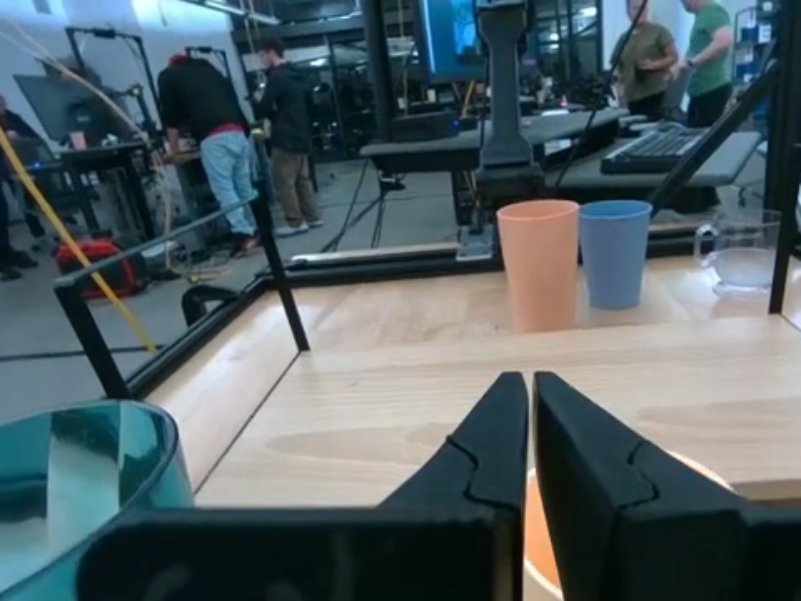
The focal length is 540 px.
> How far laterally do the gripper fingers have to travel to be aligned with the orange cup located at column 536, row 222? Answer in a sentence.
The lateral move that lines the hand up with the orange cup located at column 536, row 222 is 3.9 centimeters right.
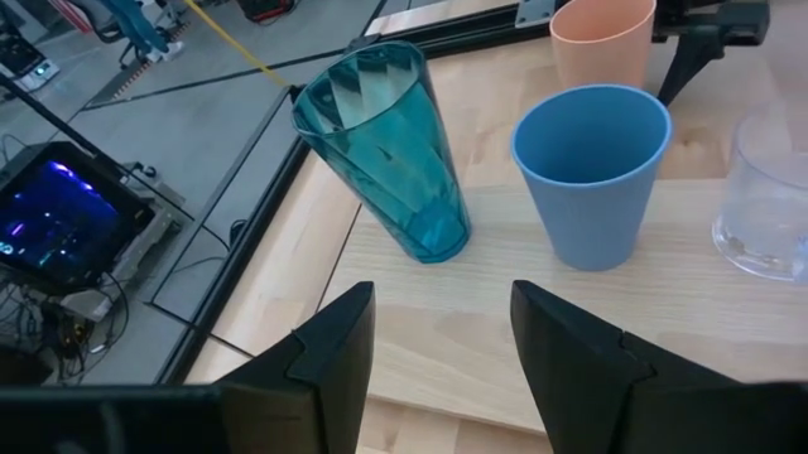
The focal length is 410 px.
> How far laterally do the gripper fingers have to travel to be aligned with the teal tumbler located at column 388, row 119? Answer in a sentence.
The lateral move that lines the hand up with the teal tumbler located at column 388, row 119 is 2.1 centimeters left.
